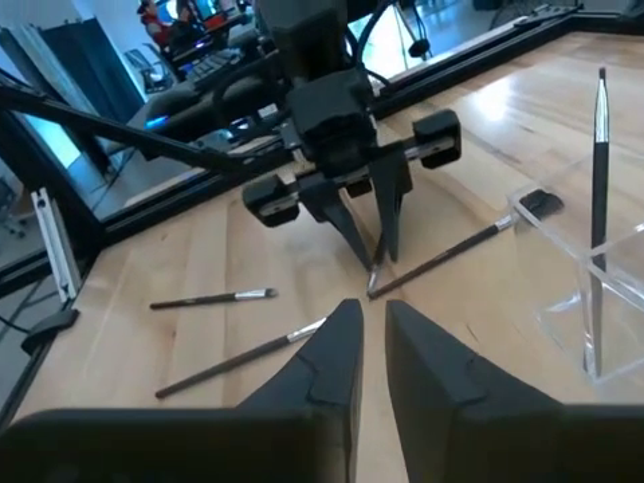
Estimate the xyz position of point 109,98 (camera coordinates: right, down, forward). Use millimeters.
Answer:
(-2269, -1527, 4692)

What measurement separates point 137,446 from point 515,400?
49 millimetres

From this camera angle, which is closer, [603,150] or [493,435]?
[493,435]

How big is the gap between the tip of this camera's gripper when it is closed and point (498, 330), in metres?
0.163

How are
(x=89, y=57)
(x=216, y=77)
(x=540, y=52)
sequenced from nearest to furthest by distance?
(x=540, y=52), (x=216, y=77), (x=89, y=57)

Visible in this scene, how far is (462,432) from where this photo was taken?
0.061 meters

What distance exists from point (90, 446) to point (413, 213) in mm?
355

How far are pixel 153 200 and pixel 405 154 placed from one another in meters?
0.423

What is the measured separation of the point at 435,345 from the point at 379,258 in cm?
26.5

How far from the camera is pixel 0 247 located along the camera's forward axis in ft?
12.327

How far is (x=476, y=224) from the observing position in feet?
1.073

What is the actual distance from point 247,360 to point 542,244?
215 millimetres

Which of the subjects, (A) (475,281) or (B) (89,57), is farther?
(B) (89,57)

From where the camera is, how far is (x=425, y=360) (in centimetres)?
7.4

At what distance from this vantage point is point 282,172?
0.581 metres

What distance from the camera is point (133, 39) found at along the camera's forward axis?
15.482 ft

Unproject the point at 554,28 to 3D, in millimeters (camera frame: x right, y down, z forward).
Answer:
(320, -292, 586)

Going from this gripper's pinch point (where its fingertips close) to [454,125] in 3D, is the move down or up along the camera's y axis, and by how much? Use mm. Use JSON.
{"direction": "up", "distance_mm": 107}

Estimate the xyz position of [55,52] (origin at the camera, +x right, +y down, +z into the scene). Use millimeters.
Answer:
(-2656, -1883, 4387)

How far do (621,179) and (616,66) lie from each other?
224 millimetres

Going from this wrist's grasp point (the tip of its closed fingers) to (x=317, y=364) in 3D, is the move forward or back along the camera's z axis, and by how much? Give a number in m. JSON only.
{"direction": "back", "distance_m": 0.039}

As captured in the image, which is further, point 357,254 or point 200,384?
point 357,254

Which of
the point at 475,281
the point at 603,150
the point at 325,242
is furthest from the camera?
the point at 325,242

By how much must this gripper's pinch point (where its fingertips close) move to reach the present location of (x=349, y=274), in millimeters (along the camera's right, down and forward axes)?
(8, 6, 232)

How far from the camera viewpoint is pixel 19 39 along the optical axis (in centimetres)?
418.6

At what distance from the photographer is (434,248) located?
0.325 metres

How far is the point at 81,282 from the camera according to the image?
53.9 centimetres
